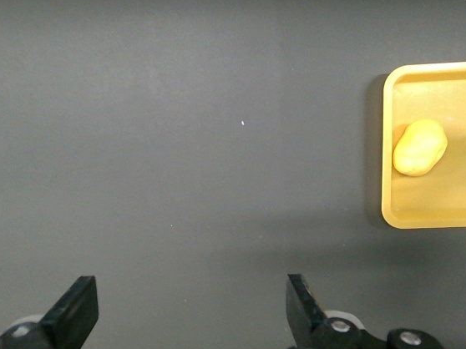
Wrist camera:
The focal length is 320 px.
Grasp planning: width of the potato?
about 6.7 cm
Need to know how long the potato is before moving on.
about 9.6 cm
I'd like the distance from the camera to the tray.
about 53.3 cm
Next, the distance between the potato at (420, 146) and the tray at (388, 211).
about 11.5 cm
